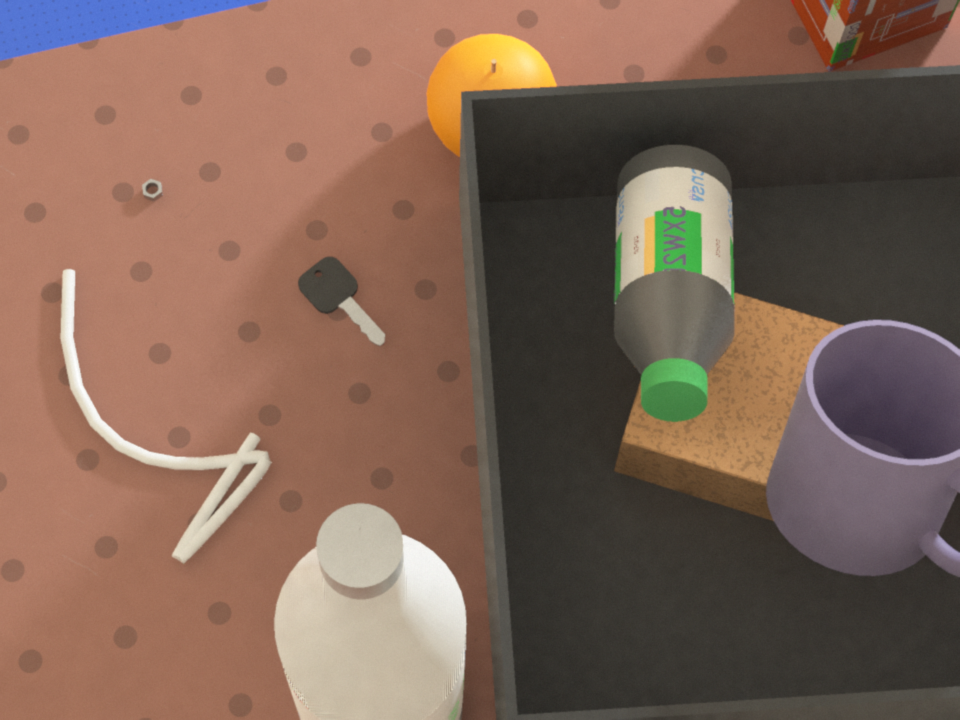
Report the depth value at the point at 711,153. Around 106.1 cm
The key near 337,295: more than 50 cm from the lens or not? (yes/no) Yes
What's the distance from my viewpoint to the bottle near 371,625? Around 77.2 cm
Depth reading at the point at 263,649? Around 101.7 cm
